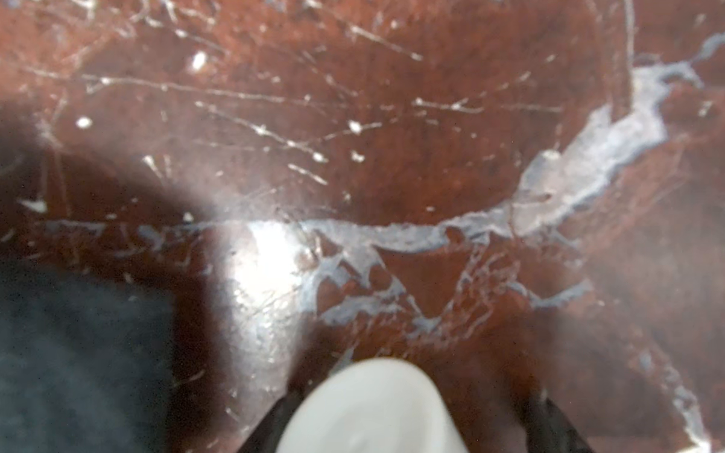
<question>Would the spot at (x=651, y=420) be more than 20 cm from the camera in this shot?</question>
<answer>Nope</answer>
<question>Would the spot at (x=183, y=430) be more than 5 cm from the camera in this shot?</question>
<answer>Yep</answer>
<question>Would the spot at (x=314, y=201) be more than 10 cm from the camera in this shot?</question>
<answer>Nope</answer>
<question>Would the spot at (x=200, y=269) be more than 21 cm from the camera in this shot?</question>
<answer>Nope</answer>
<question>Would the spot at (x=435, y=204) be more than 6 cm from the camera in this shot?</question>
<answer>Yep</answer>
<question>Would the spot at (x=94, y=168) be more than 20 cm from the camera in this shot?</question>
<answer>Nope</answer>
